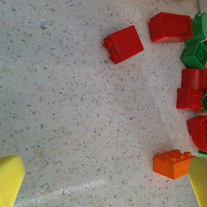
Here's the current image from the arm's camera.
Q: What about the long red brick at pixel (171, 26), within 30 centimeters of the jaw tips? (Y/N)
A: Y
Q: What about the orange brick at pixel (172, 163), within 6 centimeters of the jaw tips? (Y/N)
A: N
